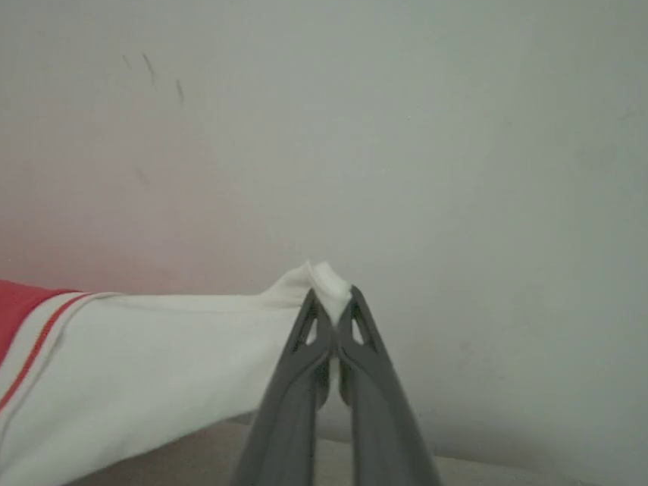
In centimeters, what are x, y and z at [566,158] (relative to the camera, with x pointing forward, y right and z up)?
(23.2, 15.4, 5.3)

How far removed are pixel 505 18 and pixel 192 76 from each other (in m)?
0.188

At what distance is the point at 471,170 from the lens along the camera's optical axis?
0.246 m

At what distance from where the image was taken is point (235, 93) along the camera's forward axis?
25.0 centimetres

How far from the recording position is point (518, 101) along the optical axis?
222 millimetres

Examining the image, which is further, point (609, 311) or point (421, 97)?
point (609, 311)

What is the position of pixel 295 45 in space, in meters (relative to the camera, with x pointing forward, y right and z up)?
(0.231, -0.017, 0.116)

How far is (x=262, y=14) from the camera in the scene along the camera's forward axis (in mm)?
226

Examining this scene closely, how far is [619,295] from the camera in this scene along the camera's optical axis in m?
0.270

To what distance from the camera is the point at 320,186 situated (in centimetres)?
27.0

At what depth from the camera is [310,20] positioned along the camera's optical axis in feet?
0.732

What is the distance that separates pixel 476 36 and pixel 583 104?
7.5 centimetres

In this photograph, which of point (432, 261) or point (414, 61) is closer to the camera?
point (414, 61)

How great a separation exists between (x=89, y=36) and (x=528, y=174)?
0.967ft

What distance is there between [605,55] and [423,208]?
13.1 centimetres

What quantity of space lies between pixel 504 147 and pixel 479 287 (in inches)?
4.42

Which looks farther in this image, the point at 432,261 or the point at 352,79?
the point at 432,261

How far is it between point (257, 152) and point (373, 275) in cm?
12.9

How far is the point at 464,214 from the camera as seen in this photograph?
261 mm

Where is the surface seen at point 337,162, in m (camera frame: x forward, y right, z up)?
(0.259, 0.010, 0.055)

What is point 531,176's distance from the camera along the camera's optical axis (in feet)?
0.789
